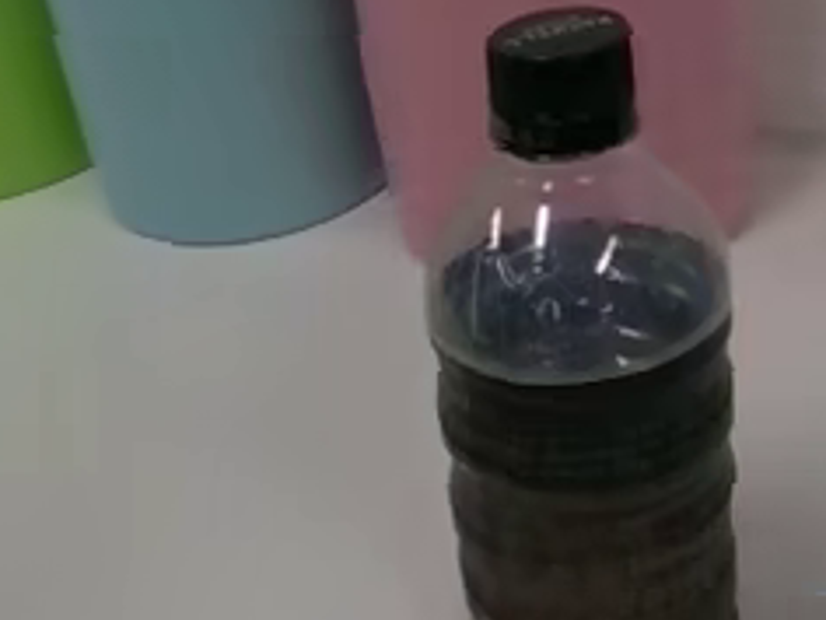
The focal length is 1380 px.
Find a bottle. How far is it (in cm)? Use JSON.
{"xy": [582, 334], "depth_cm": 28.5}
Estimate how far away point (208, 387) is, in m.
0.519
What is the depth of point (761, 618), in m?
0.375
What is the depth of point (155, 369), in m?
0.535
